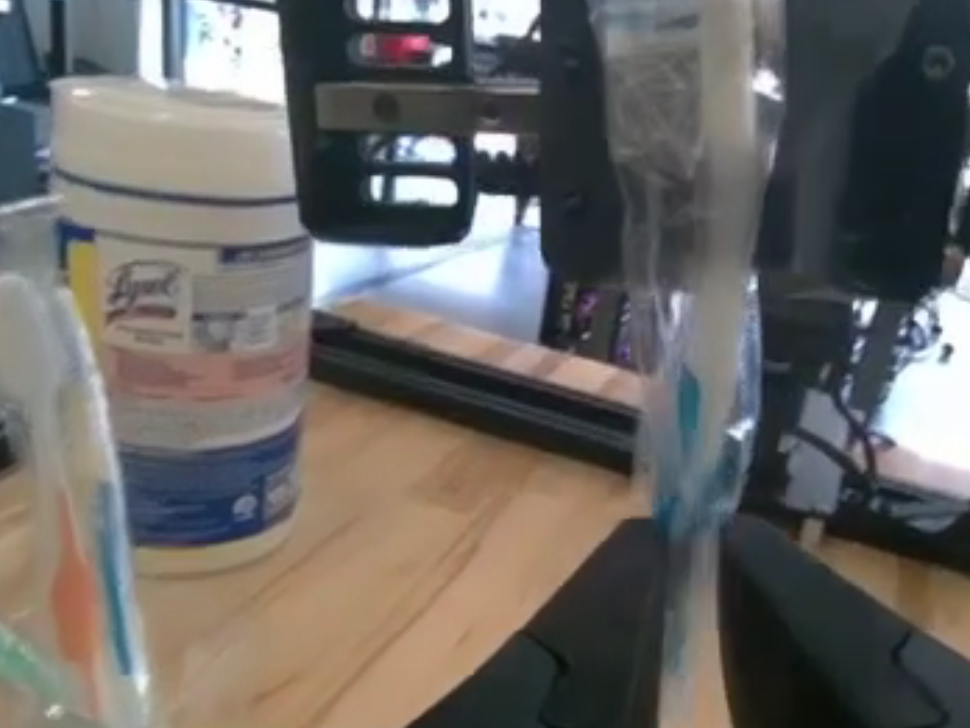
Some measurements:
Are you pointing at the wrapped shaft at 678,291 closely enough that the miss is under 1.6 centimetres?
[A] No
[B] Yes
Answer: [A]
